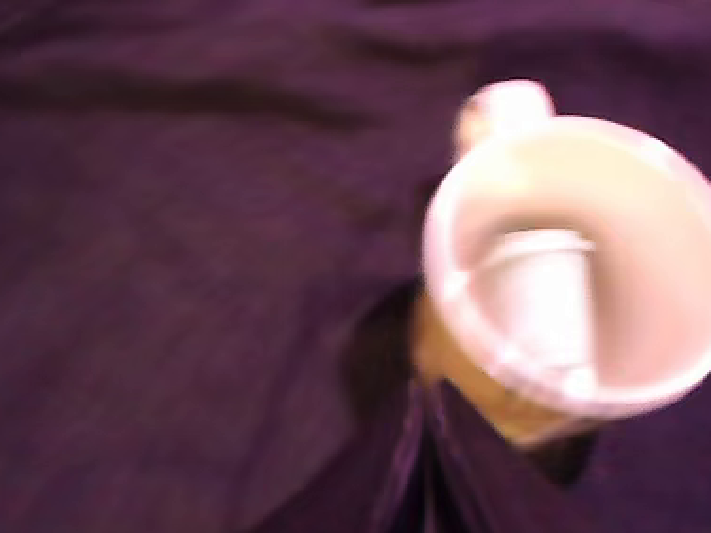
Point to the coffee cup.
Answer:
(583, 267)

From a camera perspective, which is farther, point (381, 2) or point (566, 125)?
point (381, 2)

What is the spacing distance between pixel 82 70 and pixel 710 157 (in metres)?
0.231

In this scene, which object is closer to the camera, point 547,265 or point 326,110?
point 547,265

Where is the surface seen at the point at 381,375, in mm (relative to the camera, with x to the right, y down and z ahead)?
(8, 36, 281)

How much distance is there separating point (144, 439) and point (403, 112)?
0.145 m

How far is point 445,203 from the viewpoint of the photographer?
0.222 meters

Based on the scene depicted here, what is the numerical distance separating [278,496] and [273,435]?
0.060 feet

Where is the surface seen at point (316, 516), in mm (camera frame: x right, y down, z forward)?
(-4, 25, 89)

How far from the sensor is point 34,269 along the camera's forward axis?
0.289 meters

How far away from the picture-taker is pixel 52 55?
0.305 metres

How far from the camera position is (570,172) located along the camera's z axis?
0.235 m

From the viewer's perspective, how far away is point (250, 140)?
31.4 centimetres

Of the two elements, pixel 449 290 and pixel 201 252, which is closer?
pixel 449 290

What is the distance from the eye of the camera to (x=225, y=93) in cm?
30.8

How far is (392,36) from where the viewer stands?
0.305 meters

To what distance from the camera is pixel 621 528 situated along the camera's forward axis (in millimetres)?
268

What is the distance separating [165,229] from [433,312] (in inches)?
4.43
